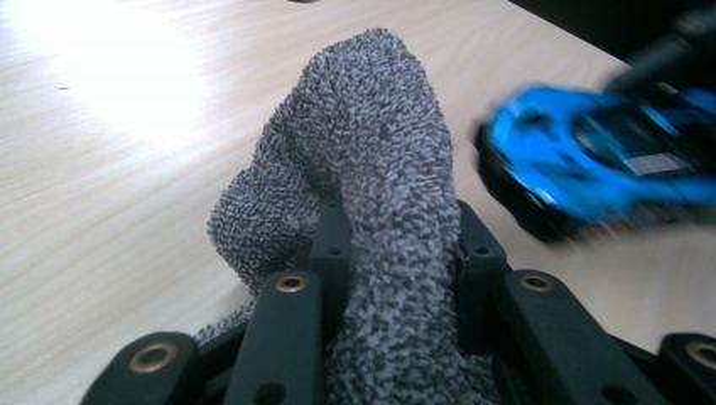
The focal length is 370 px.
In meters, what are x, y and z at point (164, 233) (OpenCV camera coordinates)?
(-0.090, 0.014, 0.170)

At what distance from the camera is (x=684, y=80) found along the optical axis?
16.1cm

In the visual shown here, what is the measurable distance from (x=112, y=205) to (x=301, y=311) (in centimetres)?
15.6

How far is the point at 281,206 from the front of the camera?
104 mm

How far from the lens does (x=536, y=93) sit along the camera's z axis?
152 millimetres

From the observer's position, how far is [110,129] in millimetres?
201

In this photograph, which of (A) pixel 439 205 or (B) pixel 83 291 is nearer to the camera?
(A) pixel 439 205

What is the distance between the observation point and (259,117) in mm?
231

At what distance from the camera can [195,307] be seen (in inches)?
6.02

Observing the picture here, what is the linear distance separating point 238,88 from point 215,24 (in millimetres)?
82

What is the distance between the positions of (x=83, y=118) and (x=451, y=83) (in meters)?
0.260

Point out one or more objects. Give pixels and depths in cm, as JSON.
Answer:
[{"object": "cloth", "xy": [372, 169], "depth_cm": 8.2}, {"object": "car", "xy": [591, 159], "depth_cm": 13.5}]

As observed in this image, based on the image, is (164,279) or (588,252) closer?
(164,279)

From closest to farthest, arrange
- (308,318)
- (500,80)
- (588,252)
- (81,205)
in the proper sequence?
(308,318) < (81,205) < (588,252) < (500,80)

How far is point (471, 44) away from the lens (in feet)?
1.183

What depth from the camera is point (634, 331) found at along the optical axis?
0.193m

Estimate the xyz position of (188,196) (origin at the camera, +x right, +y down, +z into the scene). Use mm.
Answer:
(-86, -3, 185)
